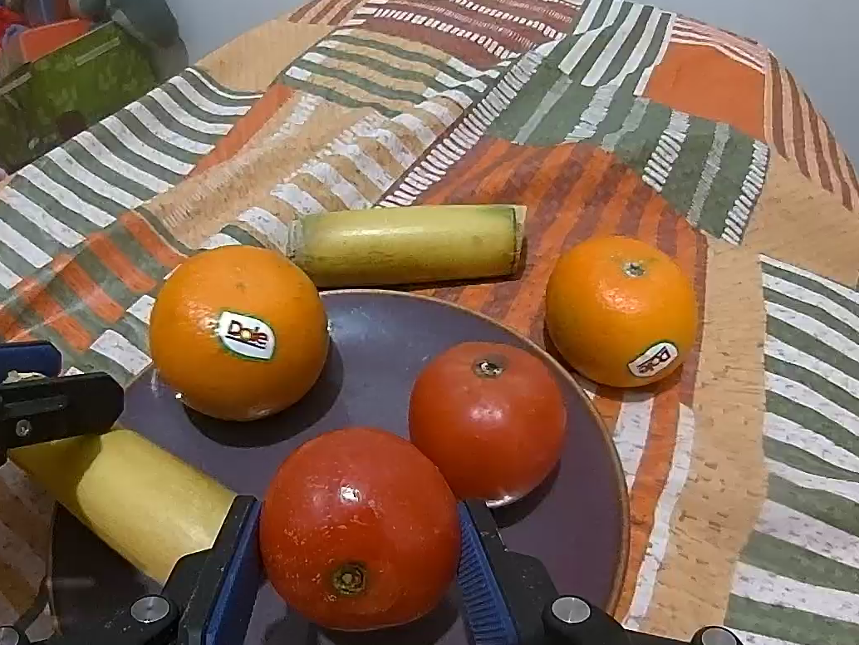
Question: Along the viewing direction, how far away is the smooth tomato at <360, 527>?
Answer: 96 mm, roughly.

Question: Can I get the width of the smooth tomato at <360, 527>?
Answer: Close to 42 mm.

Question: How distant is the smooth tomato at <360, 527> from the plate at <371, 327>?
Answer: Roughly 124 mm in a straight line.

